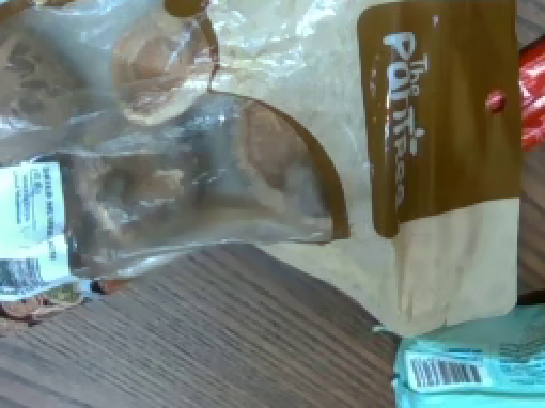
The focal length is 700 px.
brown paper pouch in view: yes
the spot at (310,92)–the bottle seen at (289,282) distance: no bottle in view
